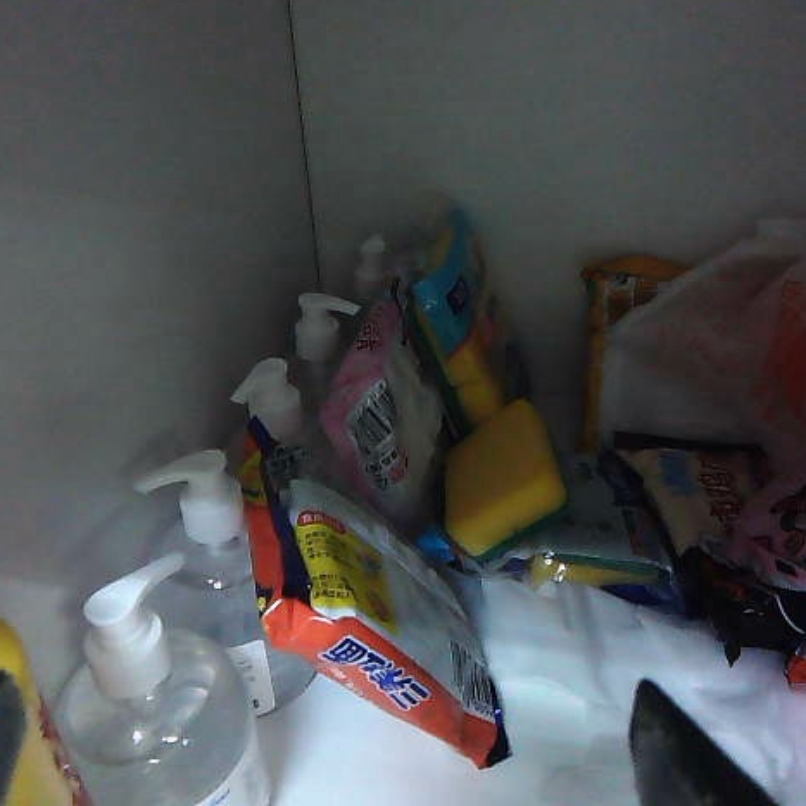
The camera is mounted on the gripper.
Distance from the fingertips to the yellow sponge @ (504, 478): 0.380 meters.
